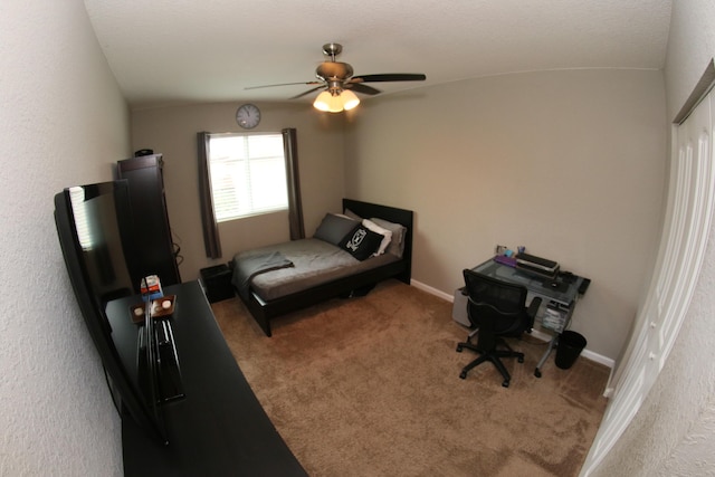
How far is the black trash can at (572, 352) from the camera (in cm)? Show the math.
Edges: (568, 329), (568, 369)
Real span ≈ 34.4 cm
Apparent span = 369 − 329 = 40 px
Focal length ≈ 310 px
Depth = focal length × real span ÷ apparent span = 310 × 34.4 ÷ 40 = 266.6 cm
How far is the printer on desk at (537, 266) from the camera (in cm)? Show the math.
Edges: (515, 257), (559, 271)
Real span ≈ 42.5 cm
Apparent span = √((559 − 515)² + (271 − 257)²) = 46 px
Depth = focal length × real span ÷ apparent span = 310 × 42.5 ÷ 46 = 286.4 cm
